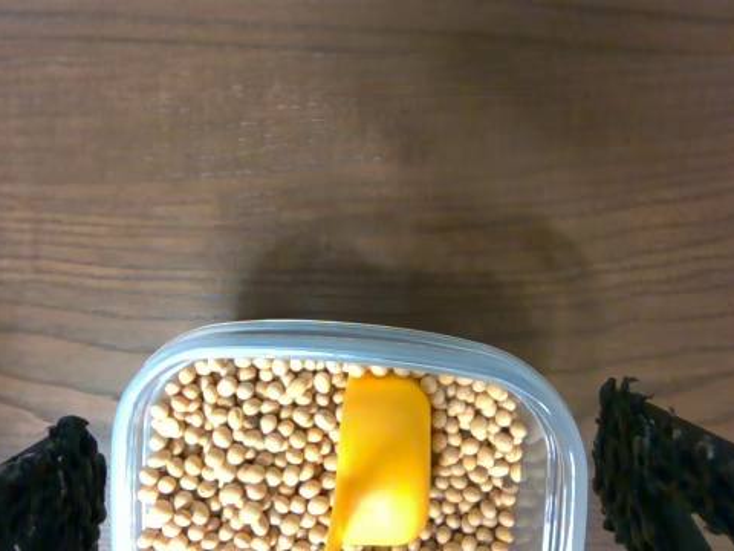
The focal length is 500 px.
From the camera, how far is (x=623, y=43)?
0.717ft

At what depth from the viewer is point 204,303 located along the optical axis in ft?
0.770

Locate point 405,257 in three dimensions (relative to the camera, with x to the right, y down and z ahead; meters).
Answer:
(0.017, -0.008, 0.229)

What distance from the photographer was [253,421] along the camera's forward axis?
6.88 inches

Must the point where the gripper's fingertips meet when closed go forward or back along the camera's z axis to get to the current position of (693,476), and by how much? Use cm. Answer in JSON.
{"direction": "back", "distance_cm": 1.9}

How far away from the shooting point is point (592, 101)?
8.69 inches

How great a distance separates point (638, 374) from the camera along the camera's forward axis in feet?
0.753

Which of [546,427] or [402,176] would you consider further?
[402,176]

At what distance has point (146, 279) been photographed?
0.771 feet

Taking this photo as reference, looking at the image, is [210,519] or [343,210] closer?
[210,519]

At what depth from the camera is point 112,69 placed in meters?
0.228

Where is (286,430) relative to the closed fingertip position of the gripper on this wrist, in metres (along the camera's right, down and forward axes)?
(-0.022, 0.021, 0.080)

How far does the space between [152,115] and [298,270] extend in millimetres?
102

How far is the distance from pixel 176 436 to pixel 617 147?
0.215 m

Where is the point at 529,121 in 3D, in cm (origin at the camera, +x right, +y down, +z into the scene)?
(7.1, -6.7, 22.2)

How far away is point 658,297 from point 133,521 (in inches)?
9.08

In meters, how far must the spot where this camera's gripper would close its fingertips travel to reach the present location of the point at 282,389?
0.084

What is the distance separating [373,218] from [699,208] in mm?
140

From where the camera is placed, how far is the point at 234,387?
0.571 feet

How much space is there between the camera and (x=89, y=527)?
8.9 cm

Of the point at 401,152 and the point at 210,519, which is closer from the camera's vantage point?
the point at 210,519

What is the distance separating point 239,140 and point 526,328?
158 millimetres

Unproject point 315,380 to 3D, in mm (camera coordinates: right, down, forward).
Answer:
(-18, 37, 175)

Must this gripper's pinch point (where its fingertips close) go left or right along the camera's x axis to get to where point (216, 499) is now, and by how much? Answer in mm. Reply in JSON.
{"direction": "left", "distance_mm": 47}

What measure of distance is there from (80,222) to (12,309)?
0.059m
